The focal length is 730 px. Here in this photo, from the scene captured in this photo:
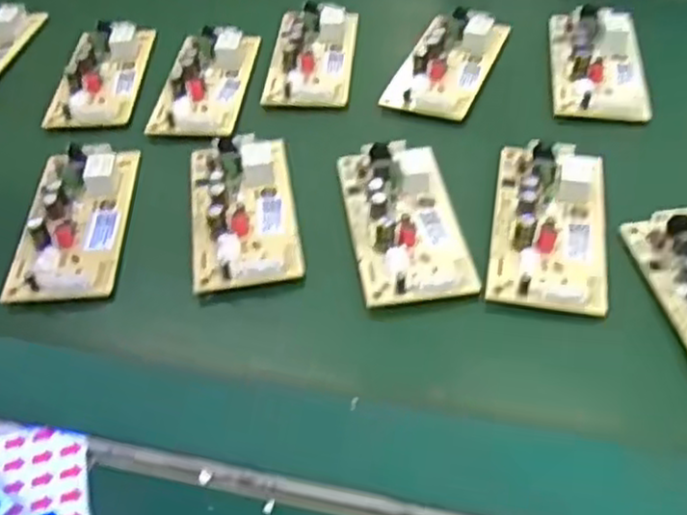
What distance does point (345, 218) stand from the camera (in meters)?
0.394

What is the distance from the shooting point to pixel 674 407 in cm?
31.1

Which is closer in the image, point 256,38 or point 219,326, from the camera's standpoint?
point 219,326

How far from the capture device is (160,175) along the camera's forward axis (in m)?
0.432

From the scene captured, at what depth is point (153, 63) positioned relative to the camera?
1.699 feet

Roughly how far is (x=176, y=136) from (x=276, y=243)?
120 millimetres

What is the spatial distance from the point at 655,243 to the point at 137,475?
265 millimetres

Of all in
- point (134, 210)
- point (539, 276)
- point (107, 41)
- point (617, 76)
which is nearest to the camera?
point (539, 276)

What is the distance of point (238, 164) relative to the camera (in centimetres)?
41.6

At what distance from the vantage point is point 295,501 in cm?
28.9

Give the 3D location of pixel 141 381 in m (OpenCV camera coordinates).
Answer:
(-0.098, 0.060, 0.355)

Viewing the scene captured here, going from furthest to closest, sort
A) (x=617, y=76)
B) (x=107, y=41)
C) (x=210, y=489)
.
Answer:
1. (x=107, y=41)
2. (x=617, y=76)
3. (x=210, y=489)

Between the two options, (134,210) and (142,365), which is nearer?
(142,365)

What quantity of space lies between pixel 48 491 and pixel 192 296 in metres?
0.112

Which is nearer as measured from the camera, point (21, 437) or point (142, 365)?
point (21, 437)

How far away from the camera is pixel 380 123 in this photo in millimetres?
458

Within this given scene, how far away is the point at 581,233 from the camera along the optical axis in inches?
14.75

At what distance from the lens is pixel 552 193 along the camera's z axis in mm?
385

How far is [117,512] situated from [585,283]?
0.763 feet

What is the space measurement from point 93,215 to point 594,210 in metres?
0.273

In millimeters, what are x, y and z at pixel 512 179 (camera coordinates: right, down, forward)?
(94, -43, 404)

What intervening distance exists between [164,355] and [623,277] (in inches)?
8.94

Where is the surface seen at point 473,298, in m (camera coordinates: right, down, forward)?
(0.063, 0.020, 0.355)
